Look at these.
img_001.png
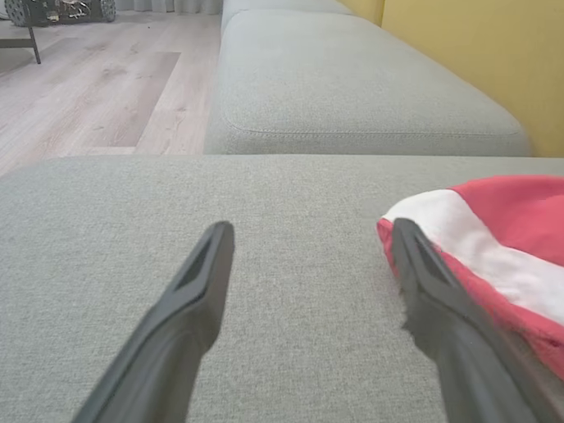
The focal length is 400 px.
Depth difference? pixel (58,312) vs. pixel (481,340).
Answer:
19.2 centimeters
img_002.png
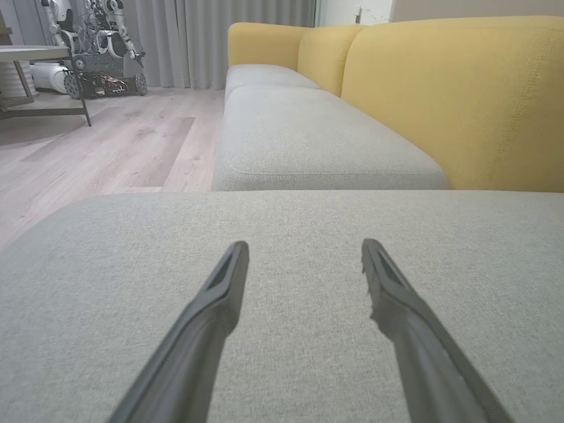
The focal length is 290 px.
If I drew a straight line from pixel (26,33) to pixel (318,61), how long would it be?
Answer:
310.3 centimeters
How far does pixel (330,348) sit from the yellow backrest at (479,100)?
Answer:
69.7 centimeters
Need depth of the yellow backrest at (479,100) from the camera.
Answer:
63.3 centimeters
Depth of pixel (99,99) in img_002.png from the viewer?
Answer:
273.8 centimeters
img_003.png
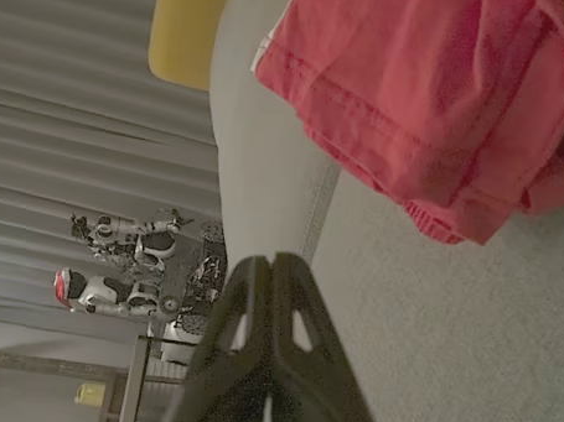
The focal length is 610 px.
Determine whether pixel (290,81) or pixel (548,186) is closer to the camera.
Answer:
Pixel (548,186)
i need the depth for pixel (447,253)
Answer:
26.5 centimeters
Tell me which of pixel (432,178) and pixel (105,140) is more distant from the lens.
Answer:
Pixel (105,140)
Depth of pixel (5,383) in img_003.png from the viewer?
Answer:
368.2 centimeters
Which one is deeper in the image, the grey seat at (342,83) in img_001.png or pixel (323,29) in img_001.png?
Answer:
Pixel (323,29) in img_001.png
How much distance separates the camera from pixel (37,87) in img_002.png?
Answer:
282.6 centimeters
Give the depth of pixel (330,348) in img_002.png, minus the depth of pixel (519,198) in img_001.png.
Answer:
-3.7 centimeters
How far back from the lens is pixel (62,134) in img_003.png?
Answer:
389.3 centimeters
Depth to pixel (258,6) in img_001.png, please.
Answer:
161.3 centimeters
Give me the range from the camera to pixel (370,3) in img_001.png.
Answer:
160.5 centimeters
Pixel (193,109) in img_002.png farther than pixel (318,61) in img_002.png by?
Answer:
62.3 centimeters
